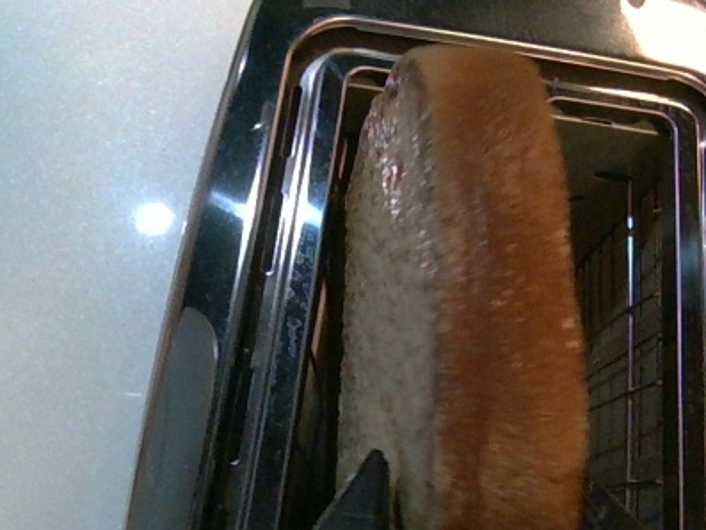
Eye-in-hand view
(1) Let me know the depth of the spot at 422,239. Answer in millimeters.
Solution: ~90 mm
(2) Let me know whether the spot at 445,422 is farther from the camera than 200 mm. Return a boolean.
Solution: false
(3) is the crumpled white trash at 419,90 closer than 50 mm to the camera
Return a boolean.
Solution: crumpled white trash not found
